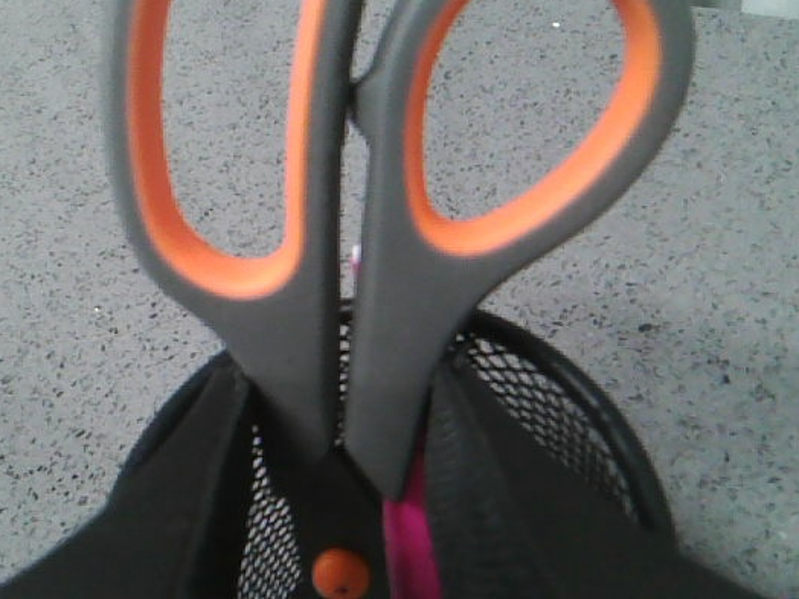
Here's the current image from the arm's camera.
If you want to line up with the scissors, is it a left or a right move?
right

